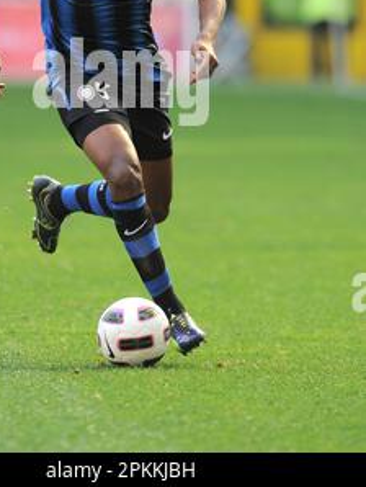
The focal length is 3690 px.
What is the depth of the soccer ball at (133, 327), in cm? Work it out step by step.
Edge pixels: (96, 331), (170, 331)
True size ~ 26.8 cm
Size in the image = 170 - 96 = 74 px
Depth = focal length * true size / size in the image = 3690 * 26.8 / 74 = 1336.4 cm
